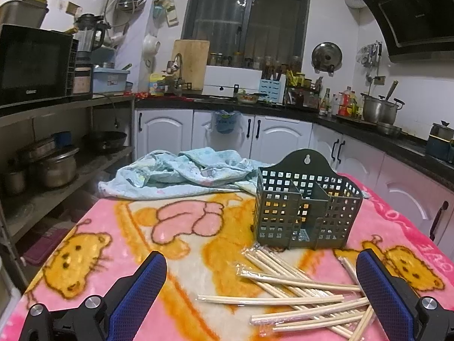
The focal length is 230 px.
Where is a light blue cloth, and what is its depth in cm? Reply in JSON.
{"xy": [204, 170], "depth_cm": 61.0}
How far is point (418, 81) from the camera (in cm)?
112.6
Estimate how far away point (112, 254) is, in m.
0.305
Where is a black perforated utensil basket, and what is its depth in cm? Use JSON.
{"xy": [306, 206], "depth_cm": 37.0}
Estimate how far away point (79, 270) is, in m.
0.252
